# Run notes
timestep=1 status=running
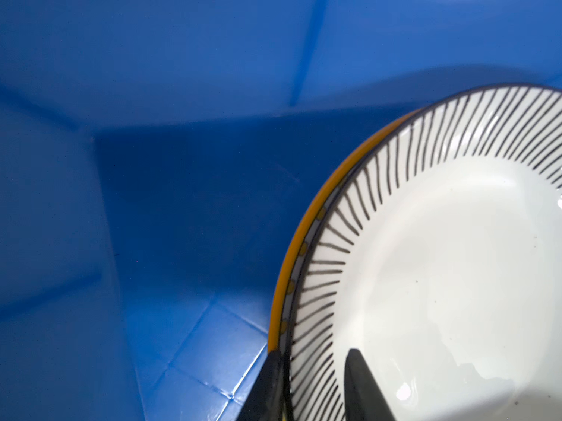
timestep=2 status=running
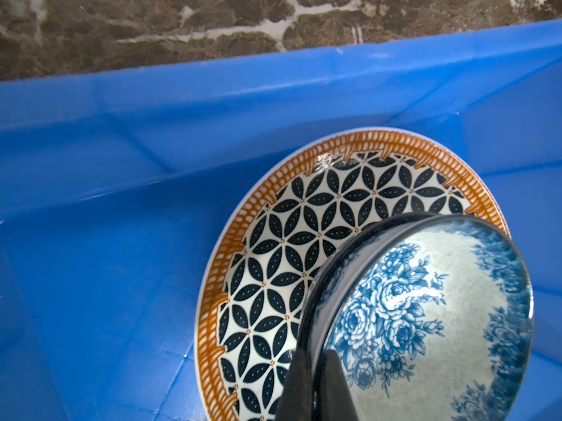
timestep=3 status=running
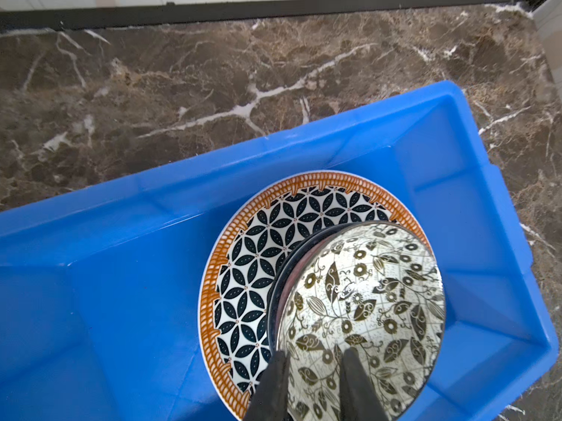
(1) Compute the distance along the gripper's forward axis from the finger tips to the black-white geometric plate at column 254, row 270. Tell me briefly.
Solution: Looks like 0.113 m.
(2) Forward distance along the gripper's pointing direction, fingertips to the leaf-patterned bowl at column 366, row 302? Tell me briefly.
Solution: Roughly 0.081 m.
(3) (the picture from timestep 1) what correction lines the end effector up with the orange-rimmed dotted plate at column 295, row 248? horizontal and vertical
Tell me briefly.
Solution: Roughly 0.005 m to the left and 0.040 m up.
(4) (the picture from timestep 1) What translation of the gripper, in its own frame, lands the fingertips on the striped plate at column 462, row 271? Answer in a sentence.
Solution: It needs 0.078 m to the right, 0.009 m up and 0.042 m forward.
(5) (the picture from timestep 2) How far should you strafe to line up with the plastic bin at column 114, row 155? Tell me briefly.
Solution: Estimate: 0.079 m to the left.
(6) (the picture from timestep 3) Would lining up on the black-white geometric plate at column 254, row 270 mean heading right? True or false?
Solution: False.
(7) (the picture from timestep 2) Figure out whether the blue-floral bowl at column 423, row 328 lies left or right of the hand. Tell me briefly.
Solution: Confirmed: right.
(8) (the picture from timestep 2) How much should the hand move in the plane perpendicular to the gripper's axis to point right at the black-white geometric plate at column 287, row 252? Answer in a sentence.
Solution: It needs 0.014 m to the left and 0.004 m up.
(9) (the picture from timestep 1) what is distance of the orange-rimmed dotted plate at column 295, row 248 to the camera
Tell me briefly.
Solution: Roughly 0.090 m.
